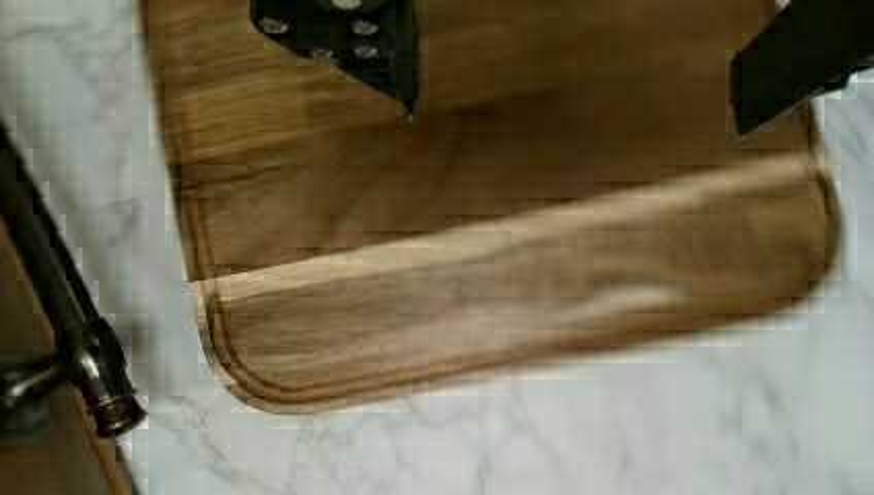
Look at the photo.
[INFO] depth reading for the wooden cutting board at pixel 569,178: 0.389 m
